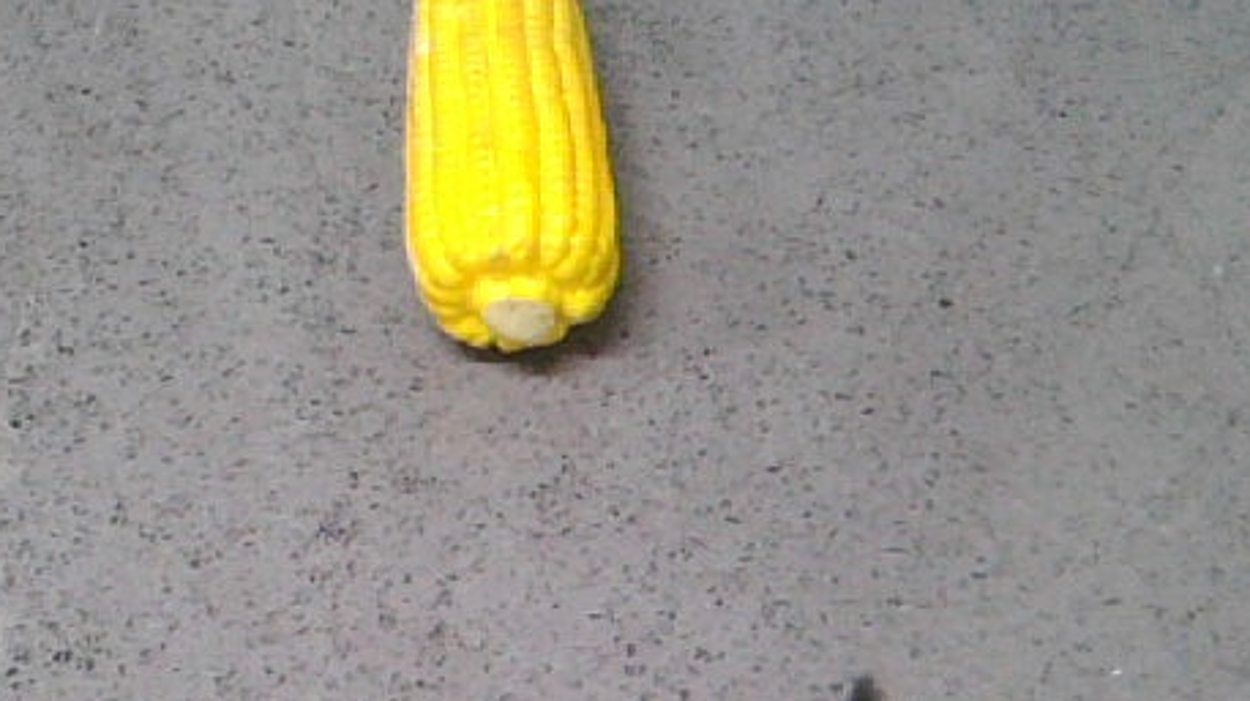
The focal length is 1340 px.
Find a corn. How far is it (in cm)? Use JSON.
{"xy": [514, 241], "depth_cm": 30.4}
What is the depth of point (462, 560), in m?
0.304
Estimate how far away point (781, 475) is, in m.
0.317
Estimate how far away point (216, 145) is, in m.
0.385
